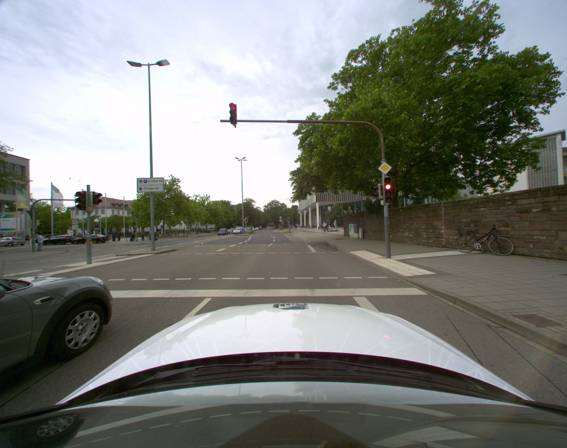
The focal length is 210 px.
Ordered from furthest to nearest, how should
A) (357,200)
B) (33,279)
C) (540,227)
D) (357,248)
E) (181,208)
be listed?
(357,200) → (181,208) → (357,248) → (540,227) → (33,279)

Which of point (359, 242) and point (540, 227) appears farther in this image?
point (359, 242)

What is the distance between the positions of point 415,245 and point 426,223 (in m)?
1.31

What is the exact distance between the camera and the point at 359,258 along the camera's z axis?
9.39 meters

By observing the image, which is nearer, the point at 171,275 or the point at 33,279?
the point at 33,279

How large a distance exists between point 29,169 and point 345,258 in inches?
3037

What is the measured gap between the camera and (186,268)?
25.2 feet

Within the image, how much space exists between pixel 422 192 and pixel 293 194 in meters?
9.99

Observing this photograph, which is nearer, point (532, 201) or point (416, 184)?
point (532, 201)

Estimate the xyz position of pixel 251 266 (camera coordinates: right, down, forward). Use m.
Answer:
(-1.33, 1.59, 7.86)

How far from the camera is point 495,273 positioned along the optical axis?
5.47 metres

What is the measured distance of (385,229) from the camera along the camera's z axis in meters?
15.6

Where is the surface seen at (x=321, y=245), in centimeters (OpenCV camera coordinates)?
(268, 173, 1656)

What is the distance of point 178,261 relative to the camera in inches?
373

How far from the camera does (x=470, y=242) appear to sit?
30.0 ft

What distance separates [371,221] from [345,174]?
598cm

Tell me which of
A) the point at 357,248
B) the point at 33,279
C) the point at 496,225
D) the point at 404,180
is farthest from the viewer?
the point at 404,180

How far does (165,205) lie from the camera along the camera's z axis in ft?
139

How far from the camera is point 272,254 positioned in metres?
11.2

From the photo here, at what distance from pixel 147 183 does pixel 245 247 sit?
754 cm

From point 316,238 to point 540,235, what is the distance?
18211 millimetres

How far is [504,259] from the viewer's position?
6972 mm

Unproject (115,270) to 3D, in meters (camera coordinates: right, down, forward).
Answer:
(-6.15, 1.69, 7.57)
